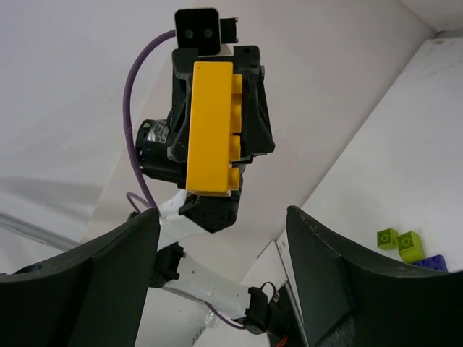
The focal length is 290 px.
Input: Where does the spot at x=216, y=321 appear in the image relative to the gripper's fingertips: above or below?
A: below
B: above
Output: A
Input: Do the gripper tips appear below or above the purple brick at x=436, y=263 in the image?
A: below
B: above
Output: B
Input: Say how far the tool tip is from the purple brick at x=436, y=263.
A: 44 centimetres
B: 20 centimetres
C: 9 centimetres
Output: A
